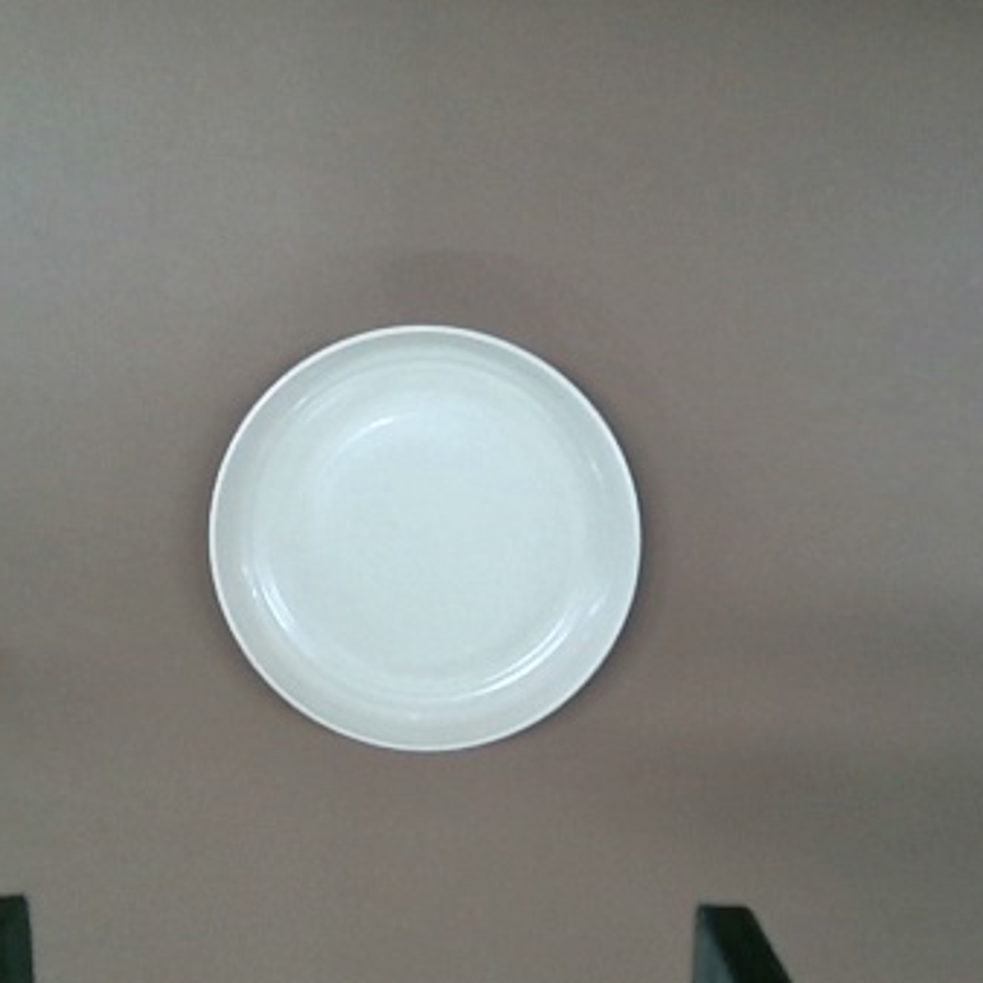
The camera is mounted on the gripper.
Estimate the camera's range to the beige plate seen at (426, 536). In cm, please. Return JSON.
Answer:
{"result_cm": 53.7}
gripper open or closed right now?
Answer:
Open, fingers apart
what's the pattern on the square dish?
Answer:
It's round and plain, no pattern
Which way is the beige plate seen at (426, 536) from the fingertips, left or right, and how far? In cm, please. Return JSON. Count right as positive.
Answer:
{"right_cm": 0.5}
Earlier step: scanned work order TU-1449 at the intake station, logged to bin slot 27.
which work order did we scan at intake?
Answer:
The work order scanned at intake was TU-1449.
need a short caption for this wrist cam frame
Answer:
Empty pale plate on a brownish-grey surface
